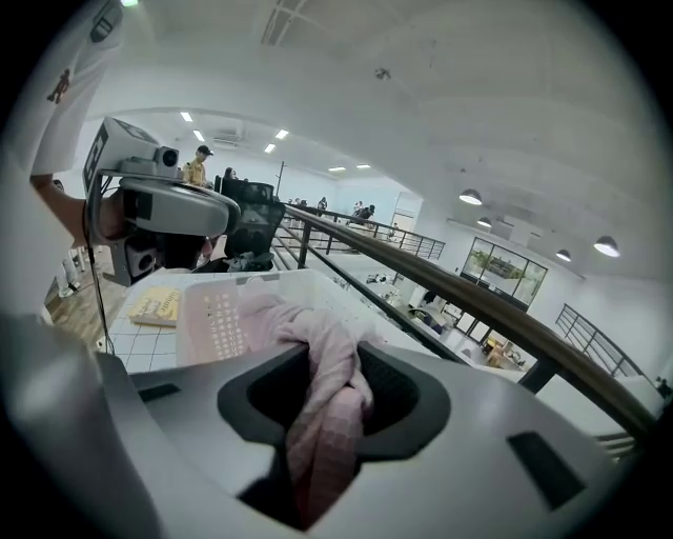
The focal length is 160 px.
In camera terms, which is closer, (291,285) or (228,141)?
(291,285)

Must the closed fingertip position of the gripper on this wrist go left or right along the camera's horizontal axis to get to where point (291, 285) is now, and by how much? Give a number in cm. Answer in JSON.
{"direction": "left", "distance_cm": 8.3}

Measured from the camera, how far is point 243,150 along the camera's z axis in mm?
4883

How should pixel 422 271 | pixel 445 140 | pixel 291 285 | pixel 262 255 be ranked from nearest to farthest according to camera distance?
pixel 291 285, pixel 422 271, pixel 262 255, pixel 445 140

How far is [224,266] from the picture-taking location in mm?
1111

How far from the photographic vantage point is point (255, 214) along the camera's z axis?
1188mm

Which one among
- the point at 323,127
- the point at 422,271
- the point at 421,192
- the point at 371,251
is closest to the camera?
the point at 422,271

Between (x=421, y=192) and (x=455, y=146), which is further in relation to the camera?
(x=421, y=192)

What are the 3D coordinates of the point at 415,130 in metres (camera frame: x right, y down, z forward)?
(1.777, -3.031, 2.679)

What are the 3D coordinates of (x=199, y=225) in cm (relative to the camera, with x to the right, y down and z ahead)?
(-9.5, -2.7, 8.7)

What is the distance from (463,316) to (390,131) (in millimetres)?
8407

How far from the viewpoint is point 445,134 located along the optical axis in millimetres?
2497

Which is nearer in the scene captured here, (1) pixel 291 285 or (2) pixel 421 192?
(1) pixel 291 285

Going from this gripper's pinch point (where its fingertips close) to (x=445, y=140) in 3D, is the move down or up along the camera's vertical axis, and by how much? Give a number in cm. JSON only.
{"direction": "up", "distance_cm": 299.1}

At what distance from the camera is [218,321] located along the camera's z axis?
0.726 feet

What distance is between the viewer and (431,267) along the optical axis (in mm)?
453

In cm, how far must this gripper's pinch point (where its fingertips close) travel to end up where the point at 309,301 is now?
24.2

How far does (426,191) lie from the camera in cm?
422.1

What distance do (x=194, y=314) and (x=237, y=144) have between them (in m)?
7.509

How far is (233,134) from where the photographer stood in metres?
4.336

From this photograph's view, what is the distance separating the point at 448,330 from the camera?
6414mm

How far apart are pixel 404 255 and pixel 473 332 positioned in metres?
9.023

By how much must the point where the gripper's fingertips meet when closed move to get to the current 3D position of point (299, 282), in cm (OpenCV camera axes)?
(-7.0, -1.6, 20.9)

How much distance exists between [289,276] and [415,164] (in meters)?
4.510

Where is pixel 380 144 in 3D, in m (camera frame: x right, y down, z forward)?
(0.883, -2.452, 2.707)

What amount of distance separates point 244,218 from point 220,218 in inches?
52.85

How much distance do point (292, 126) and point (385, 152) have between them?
1.969 metres
